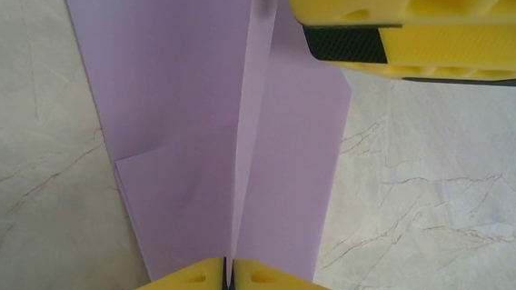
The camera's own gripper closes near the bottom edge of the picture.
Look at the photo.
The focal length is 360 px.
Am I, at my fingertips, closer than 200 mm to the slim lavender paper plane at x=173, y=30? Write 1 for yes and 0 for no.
1
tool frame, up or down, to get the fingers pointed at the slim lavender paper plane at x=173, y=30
up
